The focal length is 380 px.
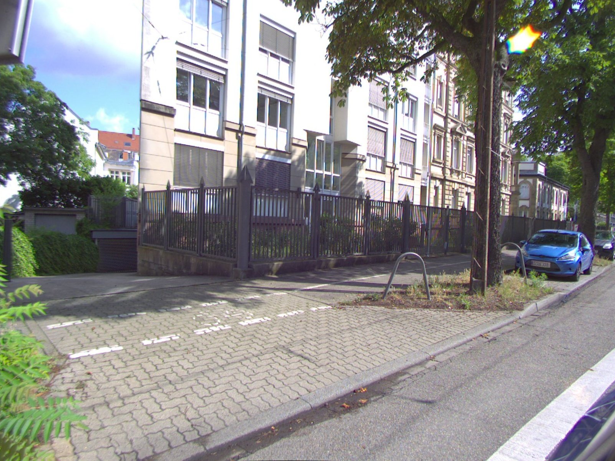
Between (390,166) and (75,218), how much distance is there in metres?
20.3

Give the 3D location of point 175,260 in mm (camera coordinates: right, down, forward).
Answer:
(-3697, 806, 10524)

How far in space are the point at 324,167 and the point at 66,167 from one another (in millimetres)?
21171

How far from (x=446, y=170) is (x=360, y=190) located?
11354mm

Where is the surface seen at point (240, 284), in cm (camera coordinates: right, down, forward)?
(-138, 106, 781)

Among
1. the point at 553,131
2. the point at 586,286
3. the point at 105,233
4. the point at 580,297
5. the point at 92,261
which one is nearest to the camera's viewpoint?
the point at 580,297

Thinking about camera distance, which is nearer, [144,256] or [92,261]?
[144,256]

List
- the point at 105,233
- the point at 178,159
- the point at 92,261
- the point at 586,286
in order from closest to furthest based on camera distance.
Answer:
the point at 586,286, the point at 178,159, the point at 92,261, the point at 105,233

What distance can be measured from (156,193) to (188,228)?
2147mm

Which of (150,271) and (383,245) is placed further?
(383,245)

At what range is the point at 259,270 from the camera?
8800mm

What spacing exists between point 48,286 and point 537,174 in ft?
183

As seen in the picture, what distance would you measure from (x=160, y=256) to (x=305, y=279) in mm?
5008

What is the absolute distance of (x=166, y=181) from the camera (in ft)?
43.5

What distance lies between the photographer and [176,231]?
36.1ft

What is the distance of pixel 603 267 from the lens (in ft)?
49.2

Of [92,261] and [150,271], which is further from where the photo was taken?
[92,261]

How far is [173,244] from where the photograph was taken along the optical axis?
1098 cm

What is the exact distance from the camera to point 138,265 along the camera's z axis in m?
12.3

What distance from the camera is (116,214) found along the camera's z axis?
25533 millimetres

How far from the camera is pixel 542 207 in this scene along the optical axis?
173 ft

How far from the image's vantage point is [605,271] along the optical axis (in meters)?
14.7

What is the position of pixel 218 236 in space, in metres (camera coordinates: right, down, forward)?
(-2.28, 0.15, 9.66)
